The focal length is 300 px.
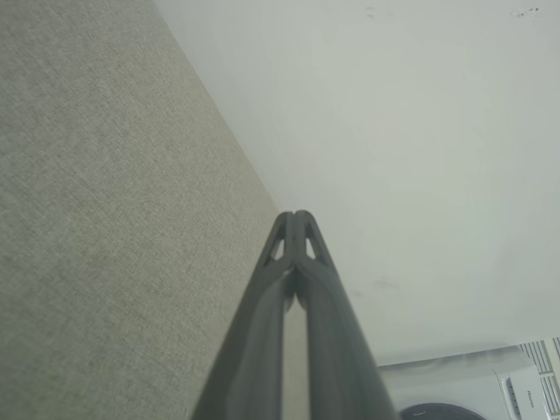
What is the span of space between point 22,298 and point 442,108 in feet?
2.168

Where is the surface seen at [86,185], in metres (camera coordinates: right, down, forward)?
(-0.114, -0.015, 0.184)

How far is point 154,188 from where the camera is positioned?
0.763ft

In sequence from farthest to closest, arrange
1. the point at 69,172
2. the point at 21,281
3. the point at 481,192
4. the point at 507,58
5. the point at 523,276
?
the point at 523,276
the point at 481,192
the point at 507,58
the point at 69,172
the point at 21,281

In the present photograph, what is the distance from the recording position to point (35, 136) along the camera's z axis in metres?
0.165

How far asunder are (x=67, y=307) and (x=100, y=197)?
66 millimetres

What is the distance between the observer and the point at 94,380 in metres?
0.161

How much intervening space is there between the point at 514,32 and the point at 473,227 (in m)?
0.456

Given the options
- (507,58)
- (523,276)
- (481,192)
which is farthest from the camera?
(523,276)

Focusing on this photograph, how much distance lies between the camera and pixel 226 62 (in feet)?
1.842

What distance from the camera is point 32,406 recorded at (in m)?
0.136

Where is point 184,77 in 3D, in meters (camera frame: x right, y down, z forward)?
(-0.104, -0.146, 0.329)

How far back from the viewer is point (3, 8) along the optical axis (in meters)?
0.166

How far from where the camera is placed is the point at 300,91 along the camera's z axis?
57.6 centimetres

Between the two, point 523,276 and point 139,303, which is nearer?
point 139,303

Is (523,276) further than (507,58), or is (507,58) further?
(523,276)

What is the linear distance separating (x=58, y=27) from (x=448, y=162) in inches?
26.85

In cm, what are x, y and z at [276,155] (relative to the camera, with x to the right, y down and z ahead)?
(-0.7, -12.4, 66.5)

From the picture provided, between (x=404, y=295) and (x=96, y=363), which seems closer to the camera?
(x=96, y=363)

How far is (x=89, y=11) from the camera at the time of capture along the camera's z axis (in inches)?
8.85

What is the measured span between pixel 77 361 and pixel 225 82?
0.537 m

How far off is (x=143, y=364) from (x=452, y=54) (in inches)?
25.03

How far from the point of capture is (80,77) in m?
0.201
